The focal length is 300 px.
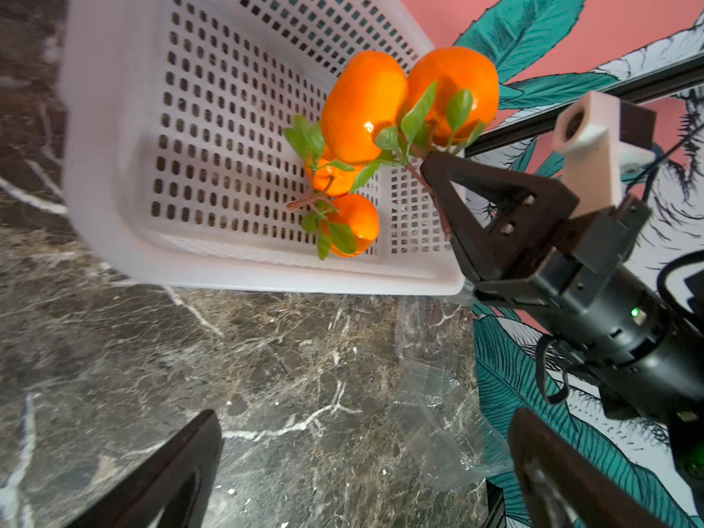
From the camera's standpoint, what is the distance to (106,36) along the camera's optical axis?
0.120 meters

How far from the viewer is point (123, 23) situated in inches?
4.92

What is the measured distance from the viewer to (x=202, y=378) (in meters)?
0.237

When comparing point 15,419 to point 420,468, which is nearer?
point 15,419

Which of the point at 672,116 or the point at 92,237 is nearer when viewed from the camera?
the point at 92,237

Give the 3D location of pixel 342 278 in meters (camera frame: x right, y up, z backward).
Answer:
(-0.006, -0.009, -0.203)

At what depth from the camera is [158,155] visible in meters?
0.217

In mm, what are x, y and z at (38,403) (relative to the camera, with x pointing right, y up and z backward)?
(-177, -74, -175)

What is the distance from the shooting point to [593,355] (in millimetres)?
174

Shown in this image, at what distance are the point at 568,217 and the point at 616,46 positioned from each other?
1.475 ft

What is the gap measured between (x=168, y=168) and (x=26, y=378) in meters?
0.142

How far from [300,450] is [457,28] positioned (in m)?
0.495

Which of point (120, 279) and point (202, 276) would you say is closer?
point (202, 276)

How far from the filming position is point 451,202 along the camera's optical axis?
0.182 metres

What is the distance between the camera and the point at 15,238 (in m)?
0.172

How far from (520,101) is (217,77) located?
20.79 inches

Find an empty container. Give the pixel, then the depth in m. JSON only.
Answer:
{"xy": [436, 402], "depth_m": 0.484}

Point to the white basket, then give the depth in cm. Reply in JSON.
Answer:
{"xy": [97, 137], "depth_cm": 11.7}

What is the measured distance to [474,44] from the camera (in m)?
0.395
